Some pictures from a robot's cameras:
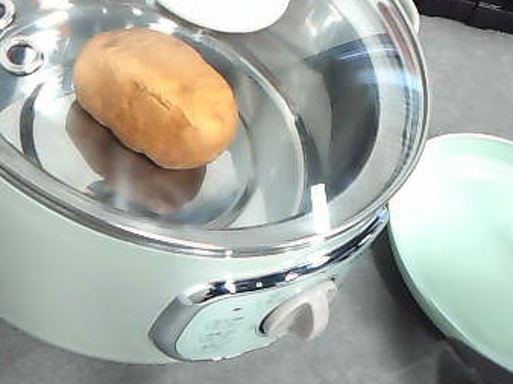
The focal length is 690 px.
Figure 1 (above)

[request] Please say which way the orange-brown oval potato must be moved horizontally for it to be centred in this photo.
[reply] right
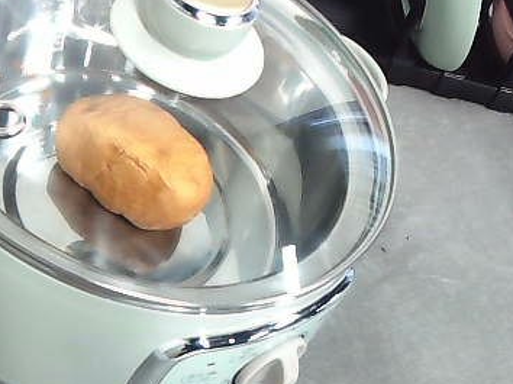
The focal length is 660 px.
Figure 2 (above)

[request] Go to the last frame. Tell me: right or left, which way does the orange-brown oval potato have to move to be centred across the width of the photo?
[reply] right
